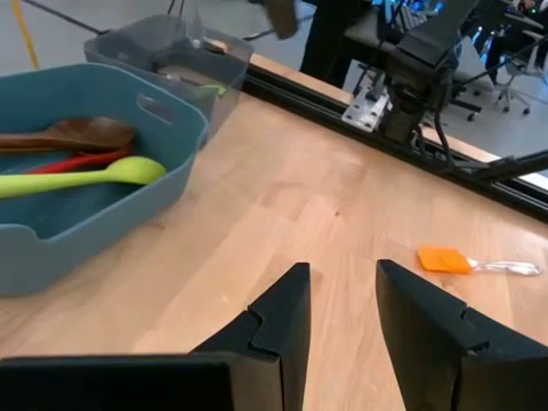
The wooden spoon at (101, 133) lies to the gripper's left.
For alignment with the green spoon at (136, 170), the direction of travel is left.
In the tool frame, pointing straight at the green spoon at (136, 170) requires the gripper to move down.
